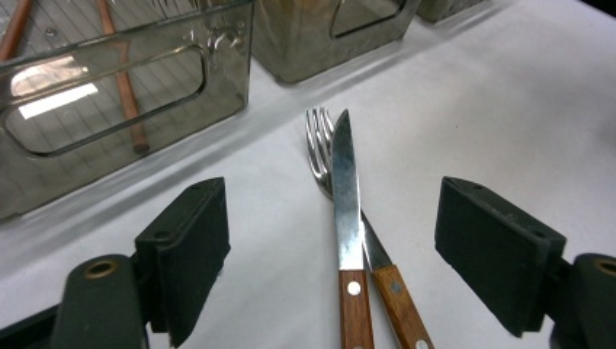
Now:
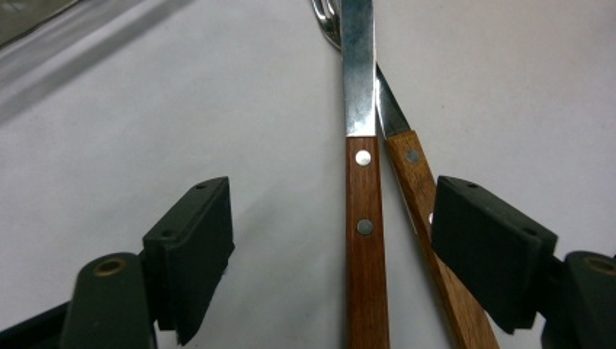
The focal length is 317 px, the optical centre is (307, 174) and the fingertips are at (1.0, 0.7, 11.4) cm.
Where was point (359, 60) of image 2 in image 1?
[347, 207]
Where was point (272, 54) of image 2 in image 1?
[278, 201]
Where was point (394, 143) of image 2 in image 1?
[379, 275]
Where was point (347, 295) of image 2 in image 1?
out of view
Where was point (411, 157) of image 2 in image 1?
[395, 288]
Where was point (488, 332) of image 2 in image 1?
out of view
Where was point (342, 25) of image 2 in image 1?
[333, 181]
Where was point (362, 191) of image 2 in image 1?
[354, 319]
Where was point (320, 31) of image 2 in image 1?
[316, 184]
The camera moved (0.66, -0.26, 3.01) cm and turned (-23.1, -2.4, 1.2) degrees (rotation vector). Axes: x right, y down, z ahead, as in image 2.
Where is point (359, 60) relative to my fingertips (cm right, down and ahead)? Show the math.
In image 1: (347, 207)
Lens distortion: small
With the camera's turn undone = (347, 207) rotated by (23.1, 2.4, -1.2) degrees = (362, 75)
Shift in y = 75 - 60 = 15 px
Pixels from centre = 75 - 174 = -99 px
Depth = (focal length × move down - pixels from centre × move ahead) / shift = (317 × (-0.26) - (-99) × 3.01) / 15 = (-82.42 - (-297.99)) / 15 = 215.57 / 15 = 14.4 cm
Right of the camera = (x - centre x) × depth / focal length = (359 - 307) × 14.4 / 317 = 2.4 cm
Down from the camera = (y - centre y) × depth / focal length = (60 - 174) × 14.4 / 317 = -5.2 cm
From the fingertips = (right, down, depth) - fingertips = (2.4, -5.2, 14.4) - (1.0, 0.7, 11.4) = (1.4, -5.9, 3.0) cm
Would closing now pinch that exact spot? no
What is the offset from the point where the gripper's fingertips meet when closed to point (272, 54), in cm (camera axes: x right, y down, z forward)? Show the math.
In image 1: (278, 201)
Lens distortion: small
With the camera's turn undone = (278, 201) rotated by (23.1, 2.4, -1.2) degrees = (290, 70)
Shift in x = 290 - 272 = 18 px
Pixels from centre = 290 - 307 = -17 px
Depth = (focal length × move right - pixels from centre × move ahead) / shift = (317 × 0.66 - (-17) × 3.01) / 18 = (209.22 - (-51.17)) / 18 = 260.39 / 18 = 14.5 cm
Right of the camera = (x - centre x) × depth / focal length = (272 - 307) × 14.5 / 317 = -1.6 cm
Down from the camera = (y - centre y) × depth / focal length = (54 - 174) × 14.5 / 317 = -5.5 cm
From the fingertips = (right, down, depth) - fingertips = (-1.6, -5.5, 14.5) - (1.0, 0.7, 11.4) = (-2.6, -6.2, 3.1) cm
Would closing now pinch that exact spot? no
